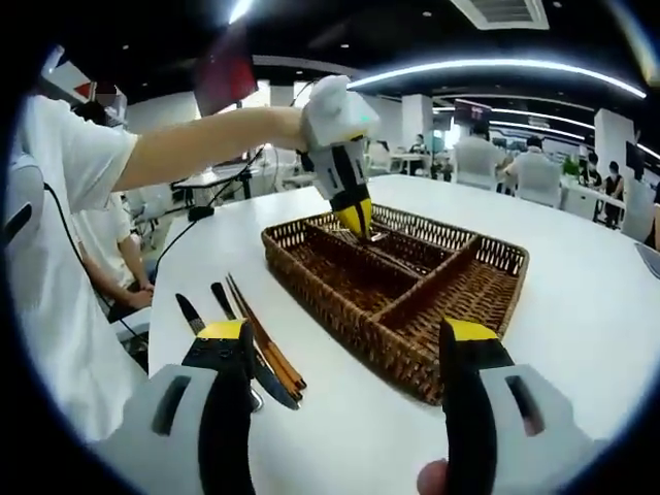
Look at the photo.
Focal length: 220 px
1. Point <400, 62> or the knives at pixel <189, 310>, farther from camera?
point <400, 62>
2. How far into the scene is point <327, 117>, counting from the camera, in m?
0.210 meters
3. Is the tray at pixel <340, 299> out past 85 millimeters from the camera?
yep
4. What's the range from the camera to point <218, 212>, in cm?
65.5 centimeters
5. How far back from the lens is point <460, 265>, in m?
0.267 meters
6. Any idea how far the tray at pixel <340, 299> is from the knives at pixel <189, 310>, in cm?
20.7 centimeters
